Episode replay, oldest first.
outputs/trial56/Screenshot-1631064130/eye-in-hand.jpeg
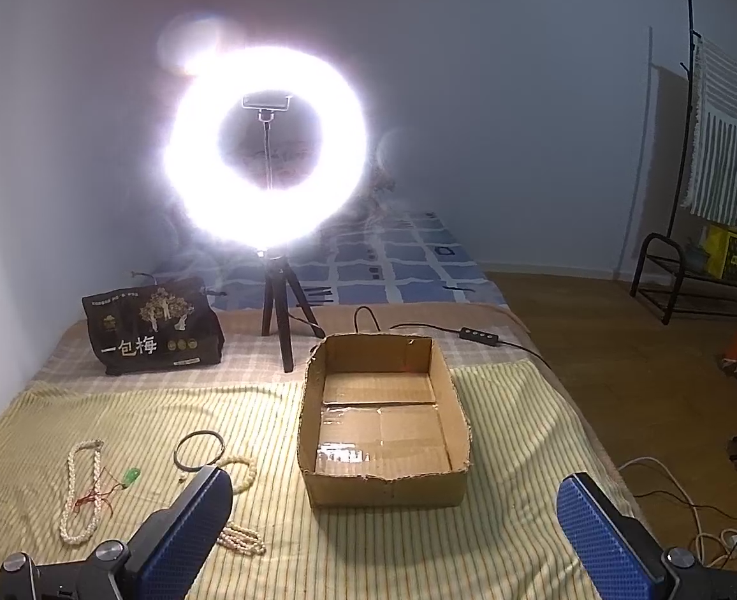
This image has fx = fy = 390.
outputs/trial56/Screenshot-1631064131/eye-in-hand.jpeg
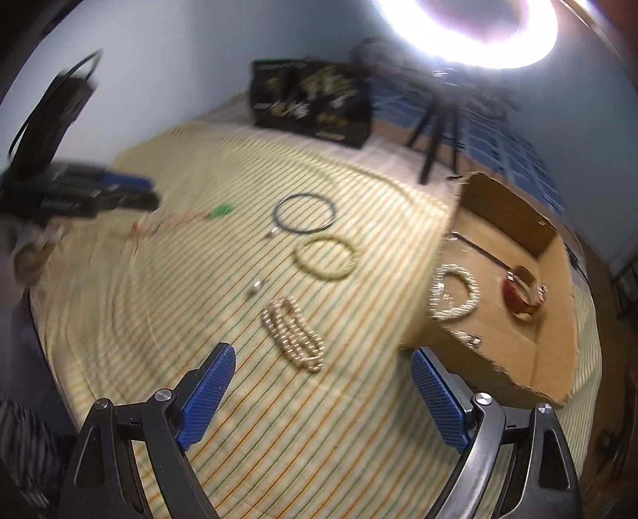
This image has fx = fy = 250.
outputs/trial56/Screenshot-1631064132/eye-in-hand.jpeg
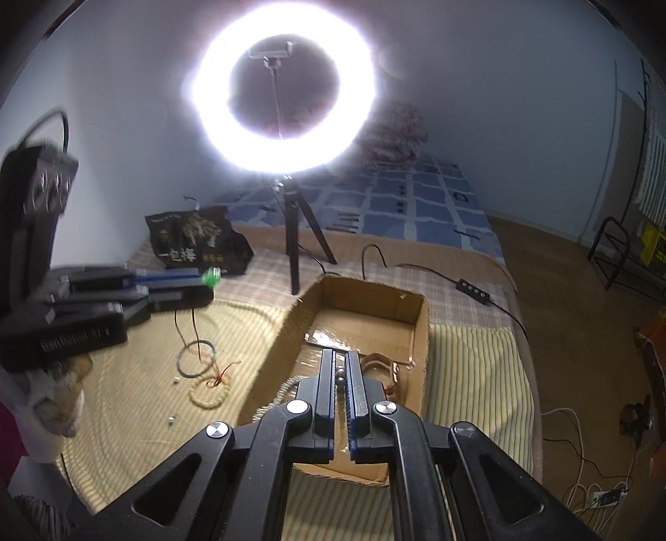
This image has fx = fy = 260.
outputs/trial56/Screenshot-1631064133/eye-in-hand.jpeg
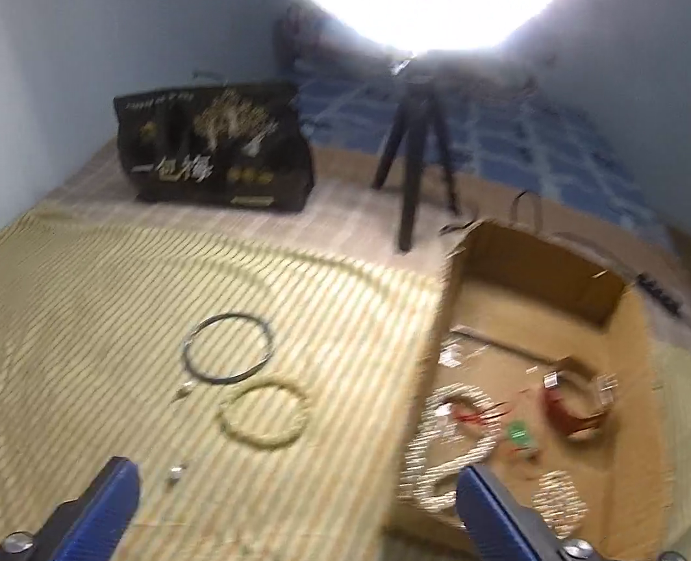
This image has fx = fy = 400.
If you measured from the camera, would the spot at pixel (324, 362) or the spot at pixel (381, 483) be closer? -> spot at pixel (381, 483)
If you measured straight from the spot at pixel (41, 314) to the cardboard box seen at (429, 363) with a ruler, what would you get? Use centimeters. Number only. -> 35.7
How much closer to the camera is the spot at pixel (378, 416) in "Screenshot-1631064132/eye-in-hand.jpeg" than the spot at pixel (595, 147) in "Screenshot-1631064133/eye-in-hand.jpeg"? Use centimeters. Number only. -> 82.0
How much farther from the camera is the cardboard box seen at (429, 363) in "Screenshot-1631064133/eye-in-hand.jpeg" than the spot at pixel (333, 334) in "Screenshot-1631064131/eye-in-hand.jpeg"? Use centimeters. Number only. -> 3.8
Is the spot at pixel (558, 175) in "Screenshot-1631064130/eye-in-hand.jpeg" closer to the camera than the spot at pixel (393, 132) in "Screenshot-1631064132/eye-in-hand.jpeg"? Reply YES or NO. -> NO
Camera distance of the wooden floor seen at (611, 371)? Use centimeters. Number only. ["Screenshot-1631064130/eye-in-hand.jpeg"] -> 117.6
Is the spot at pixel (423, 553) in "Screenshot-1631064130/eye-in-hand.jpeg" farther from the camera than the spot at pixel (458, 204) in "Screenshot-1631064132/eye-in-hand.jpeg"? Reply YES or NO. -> NO
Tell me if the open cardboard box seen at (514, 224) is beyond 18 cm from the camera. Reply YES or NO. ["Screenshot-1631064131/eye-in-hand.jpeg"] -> YES
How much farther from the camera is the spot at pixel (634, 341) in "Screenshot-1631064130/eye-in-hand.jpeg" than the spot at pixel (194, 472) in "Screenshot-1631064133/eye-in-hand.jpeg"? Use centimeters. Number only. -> 114.3
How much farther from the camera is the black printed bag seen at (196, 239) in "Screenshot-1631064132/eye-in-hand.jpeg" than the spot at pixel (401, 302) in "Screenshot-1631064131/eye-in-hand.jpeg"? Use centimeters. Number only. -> 24.5
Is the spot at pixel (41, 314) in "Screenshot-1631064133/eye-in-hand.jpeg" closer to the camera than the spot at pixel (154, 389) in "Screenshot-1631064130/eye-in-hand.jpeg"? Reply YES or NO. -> YES
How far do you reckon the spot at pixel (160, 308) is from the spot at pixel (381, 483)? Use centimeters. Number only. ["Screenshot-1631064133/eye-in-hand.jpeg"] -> 23.9
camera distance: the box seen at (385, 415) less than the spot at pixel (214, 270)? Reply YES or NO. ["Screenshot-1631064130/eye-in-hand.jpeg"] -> YES
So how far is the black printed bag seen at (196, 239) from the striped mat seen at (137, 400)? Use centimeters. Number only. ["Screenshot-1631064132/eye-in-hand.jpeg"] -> 32.7
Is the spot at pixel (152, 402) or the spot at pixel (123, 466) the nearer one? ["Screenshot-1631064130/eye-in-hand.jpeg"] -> spot at pixel (123, 466)
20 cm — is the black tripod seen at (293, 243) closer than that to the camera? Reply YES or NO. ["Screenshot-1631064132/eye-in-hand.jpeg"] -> NO
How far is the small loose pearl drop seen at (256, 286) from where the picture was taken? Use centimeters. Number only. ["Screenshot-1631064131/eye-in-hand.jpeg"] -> 21.5
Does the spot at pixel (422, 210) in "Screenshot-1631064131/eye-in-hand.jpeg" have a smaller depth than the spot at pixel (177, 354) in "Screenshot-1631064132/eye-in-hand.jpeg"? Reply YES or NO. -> YES
